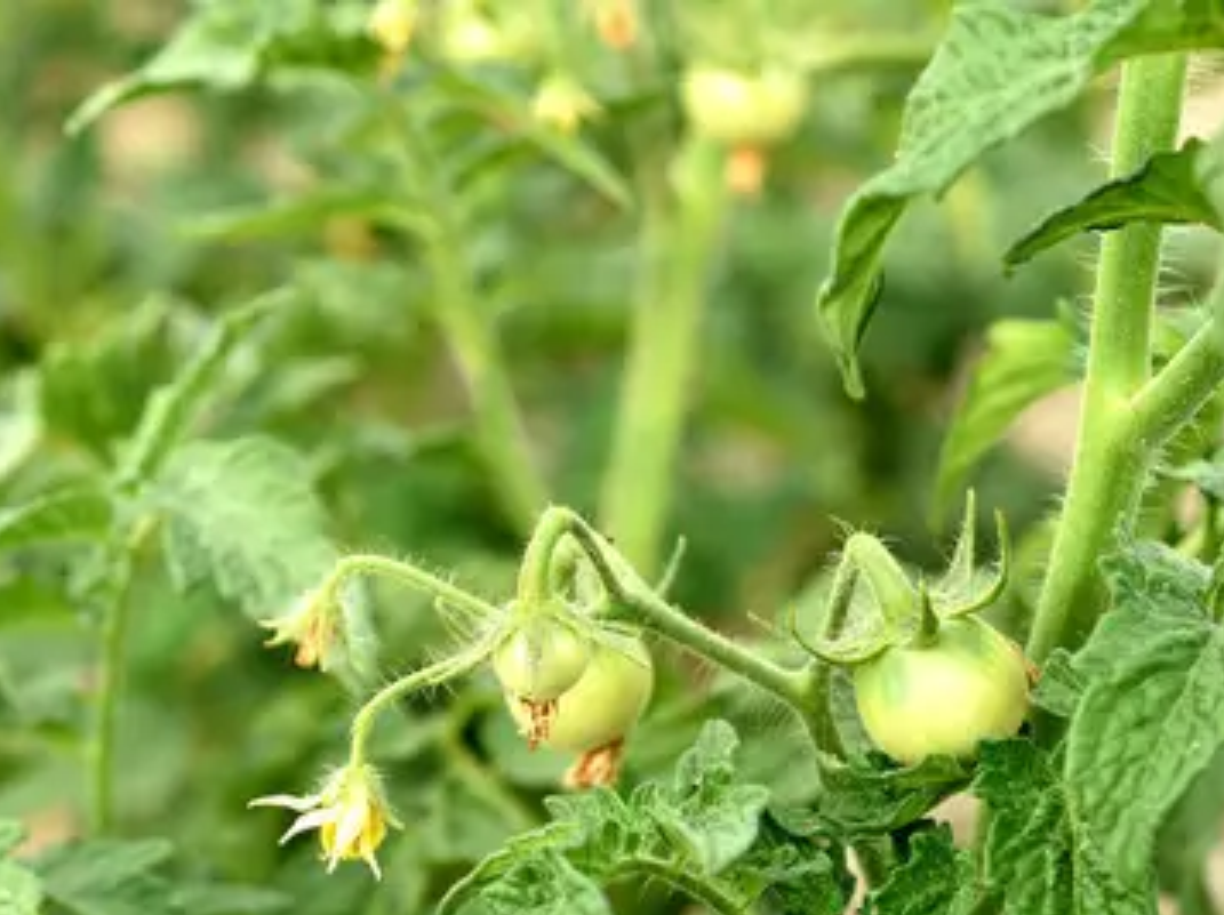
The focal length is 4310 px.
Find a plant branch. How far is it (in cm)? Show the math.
Position in the image: (663, 347)
Edges: (629, 556), (697, 138)
Apparent size = √((697 − 629)² + (556 − 138)²) = 423 px
Physical size ≈ 9.6 cm
Depth = focal length × physical size ÷ apparent size = 4310 × 9.6 ÷ 423 = 97.8 cm
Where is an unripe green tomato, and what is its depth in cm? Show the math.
Position in the image: (944, 693)
Edges: (862, 717), (1023, 669)
Apparent size = √((1023 − 862)² + (717 − 669)²) = 168 px
Physical size ≈ 2.6 cm
Depth = focal length × physical size ÷ apparent size = 4310 × 2.6 ÷ 168 = 66.7 cm
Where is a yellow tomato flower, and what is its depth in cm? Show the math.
Position in the image: (341, 817)
Edges: (248, 803), (396, 827)
Apparent size = √((396 − 248)² + (827 − 803)²) = 150 px
Physical size ≈ 2.3 cm
Depth = focal length × physical size ÷ apparent size = 4310 × 2.3 ÷ 150 = 66.1 cm
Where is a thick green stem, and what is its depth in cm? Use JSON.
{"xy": [1064, 601], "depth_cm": 69.0}
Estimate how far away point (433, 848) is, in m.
0.829
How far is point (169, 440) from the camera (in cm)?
81.2
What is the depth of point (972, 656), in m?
0.663
